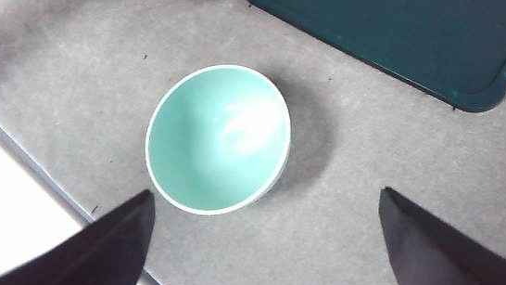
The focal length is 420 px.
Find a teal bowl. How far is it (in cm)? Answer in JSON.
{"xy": [219, 131], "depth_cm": 38.2}
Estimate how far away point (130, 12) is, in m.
0.467
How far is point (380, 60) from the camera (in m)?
0.358
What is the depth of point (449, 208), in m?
0.310
